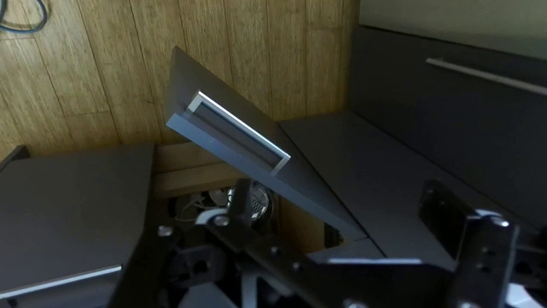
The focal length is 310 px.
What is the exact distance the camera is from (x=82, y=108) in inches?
39.46

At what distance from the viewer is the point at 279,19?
3.447 feet

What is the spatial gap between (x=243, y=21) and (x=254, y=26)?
0.041 meters

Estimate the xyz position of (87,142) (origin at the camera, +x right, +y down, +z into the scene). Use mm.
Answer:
(-630, -41, 1050)

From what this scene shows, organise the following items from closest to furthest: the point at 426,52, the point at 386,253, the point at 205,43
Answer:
the point at 386,253, the point at 426,52, the point at 205,43

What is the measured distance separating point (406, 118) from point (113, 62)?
2.905ft

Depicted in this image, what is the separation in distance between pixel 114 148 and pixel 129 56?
0.952 ft

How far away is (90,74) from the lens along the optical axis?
0.966 metres

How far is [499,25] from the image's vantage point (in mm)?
571

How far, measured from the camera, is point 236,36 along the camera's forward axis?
3.395 feet

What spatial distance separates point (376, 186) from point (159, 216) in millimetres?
694

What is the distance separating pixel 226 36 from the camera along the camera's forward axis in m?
1.026

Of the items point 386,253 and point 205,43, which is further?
point 205,43

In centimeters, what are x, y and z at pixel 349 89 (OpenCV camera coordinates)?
(27.8, -24.7, 118.6)

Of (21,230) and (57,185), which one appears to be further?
(57,185)

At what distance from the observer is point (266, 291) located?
104mm

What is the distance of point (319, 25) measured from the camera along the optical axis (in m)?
1.096

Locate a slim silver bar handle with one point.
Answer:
(244, 125)
